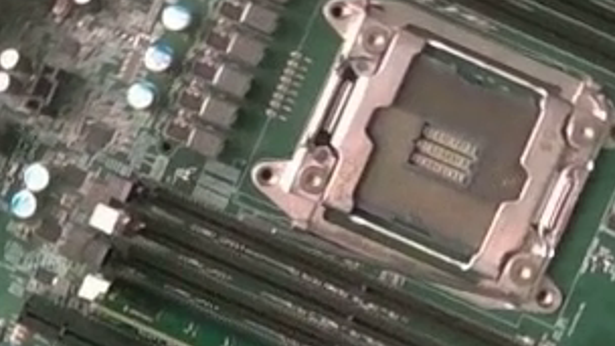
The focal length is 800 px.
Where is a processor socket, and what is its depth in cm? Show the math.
Location: (444, 156)
Endpoints: (319, 102), (571, 211)
Size in the image = √((571 - 319)² + (211 - 102)²) = 275 px
Real size ≈ 8.4 cm
Distance = focal length × real size / size in the image = 800 × 8.4 / 275 = 24.4 cm
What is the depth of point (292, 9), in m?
0.25
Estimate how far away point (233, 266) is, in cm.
24.4
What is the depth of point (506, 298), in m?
0.24
